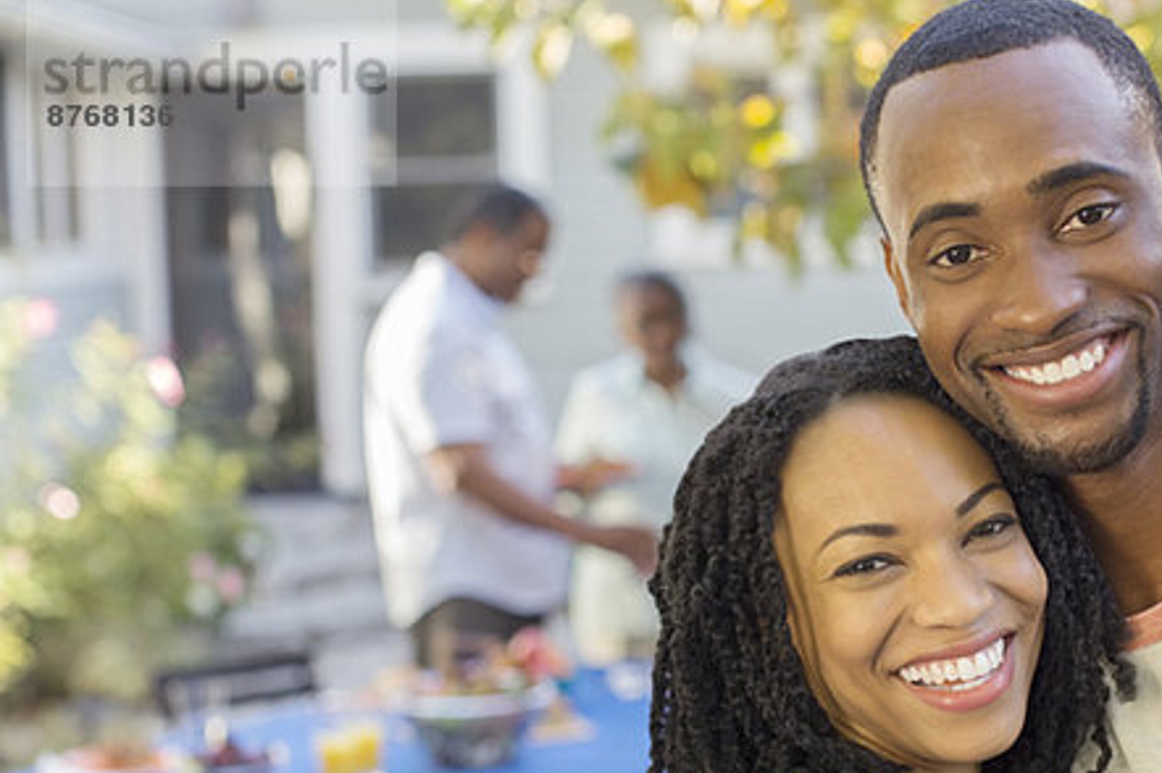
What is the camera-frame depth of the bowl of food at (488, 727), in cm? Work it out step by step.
Edge pixels: (404, 713), (553, 699)
Physical size across the view ≈ 36.6 cm
Apparent size = sqrt((553 - 404)^2 + (713 - 699)^2) = 150 px
Focal length ≈ 1720 px
Distance = focal length * physical size / apparent size = 1720 * 36.6 / 150 = 419.7 cm
